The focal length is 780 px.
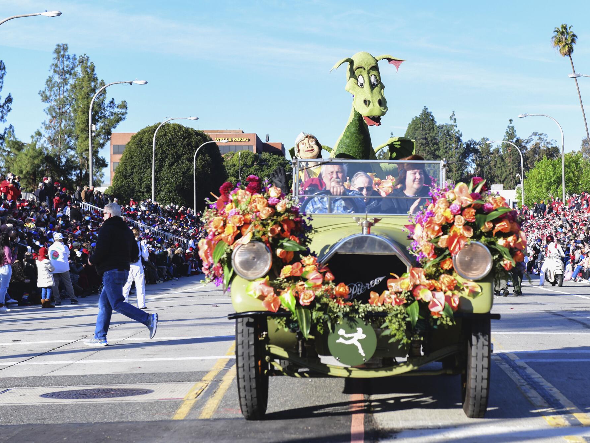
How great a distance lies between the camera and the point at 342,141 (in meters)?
11.5

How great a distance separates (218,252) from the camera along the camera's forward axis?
569cm

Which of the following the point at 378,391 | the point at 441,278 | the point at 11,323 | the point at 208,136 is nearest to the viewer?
the point at 441,278

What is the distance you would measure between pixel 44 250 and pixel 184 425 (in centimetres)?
1297

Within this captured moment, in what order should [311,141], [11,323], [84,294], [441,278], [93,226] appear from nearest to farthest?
[441,278], [311,141], [11,323], [84,294], [93,226]

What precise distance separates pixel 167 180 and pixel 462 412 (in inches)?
2715

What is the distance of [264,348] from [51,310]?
12.5 metres

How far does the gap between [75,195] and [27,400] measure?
1144 inches

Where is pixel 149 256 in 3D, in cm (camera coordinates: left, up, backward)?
(541, -130, -2921)

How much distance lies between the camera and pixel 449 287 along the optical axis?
548 centimetres

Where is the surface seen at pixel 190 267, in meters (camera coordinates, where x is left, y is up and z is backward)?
(5.13, -2.22, -38.30)

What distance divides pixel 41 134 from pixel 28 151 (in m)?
16.9

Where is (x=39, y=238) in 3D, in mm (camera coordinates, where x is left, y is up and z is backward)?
(7137, -483, -21929)

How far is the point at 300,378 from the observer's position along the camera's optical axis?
7.78m

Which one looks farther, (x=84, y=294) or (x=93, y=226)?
(x=93, y=226)

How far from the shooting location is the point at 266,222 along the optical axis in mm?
5705

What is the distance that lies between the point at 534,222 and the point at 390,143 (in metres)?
45.9

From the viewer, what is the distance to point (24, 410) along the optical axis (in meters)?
6.45

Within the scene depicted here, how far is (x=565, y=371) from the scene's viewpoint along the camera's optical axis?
26.4ft

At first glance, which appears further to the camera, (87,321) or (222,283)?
(87,321)

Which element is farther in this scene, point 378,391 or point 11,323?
point 11,323

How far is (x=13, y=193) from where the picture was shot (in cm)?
2676

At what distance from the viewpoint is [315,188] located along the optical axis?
7.90 meters
